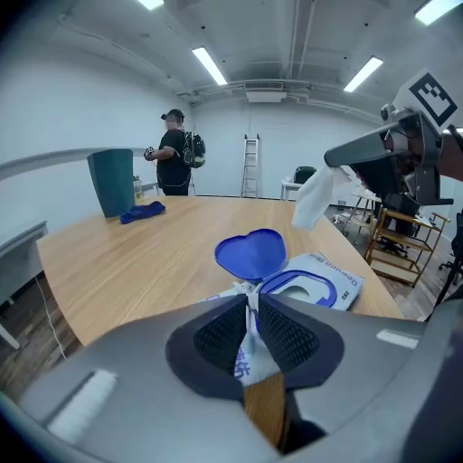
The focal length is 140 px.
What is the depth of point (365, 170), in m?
0.148
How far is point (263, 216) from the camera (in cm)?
47.4
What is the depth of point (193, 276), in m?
0.200
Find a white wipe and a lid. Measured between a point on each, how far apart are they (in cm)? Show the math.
White wipe: pixel (315, 195), depth ≈ 18.9 cm
Lid: pixel (253, 253), depth ≈ 18.5 cm
Difference across the image ≈ 12.3 cm
Depth difference = 18.9 − 18.5 = 0.4 cm
Distance = √(difference across the image² + depth difference²) = √(12.3² + 0.4²) = 12.3 cm
